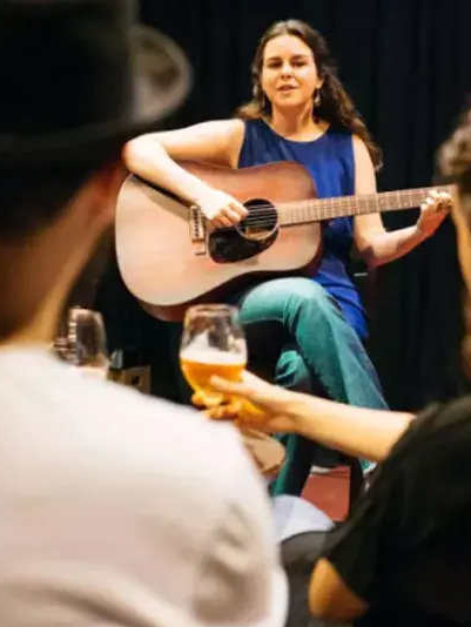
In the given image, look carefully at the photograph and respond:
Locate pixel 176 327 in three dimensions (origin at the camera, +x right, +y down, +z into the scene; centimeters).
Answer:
(-17, 4, 288)

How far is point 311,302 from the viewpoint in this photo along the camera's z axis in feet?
6.89

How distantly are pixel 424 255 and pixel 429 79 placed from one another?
0.49 m

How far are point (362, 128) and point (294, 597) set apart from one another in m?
1.32

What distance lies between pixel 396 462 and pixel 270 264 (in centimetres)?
121

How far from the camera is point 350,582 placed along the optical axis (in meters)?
1.14

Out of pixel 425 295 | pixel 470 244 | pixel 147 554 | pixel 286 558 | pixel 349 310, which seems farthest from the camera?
pixel 425 295

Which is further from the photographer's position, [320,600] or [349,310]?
[349,310]

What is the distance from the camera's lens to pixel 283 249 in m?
2.24

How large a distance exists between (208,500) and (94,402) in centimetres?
9

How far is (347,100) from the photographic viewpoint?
234cm

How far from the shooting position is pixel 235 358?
1302 millimetres

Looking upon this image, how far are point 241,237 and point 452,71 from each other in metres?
0.85

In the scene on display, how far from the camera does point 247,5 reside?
2746 millimetres

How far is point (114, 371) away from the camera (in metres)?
2.72

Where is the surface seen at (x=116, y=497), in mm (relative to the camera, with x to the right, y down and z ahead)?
(-72, 111, 594)

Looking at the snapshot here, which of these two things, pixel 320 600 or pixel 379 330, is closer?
pixel 320 600

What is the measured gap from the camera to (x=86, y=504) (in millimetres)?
598

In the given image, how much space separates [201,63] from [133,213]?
26.4 inches

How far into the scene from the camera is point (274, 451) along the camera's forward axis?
1.51m

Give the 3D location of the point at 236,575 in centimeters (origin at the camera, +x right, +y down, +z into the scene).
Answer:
(0, 17, 63)

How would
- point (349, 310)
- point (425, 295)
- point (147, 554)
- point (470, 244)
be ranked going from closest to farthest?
point (147, 554)
point (470, 244)
point (349, 310)
point (425, 295)

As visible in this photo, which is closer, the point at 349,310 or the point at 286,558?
the point at 286,558
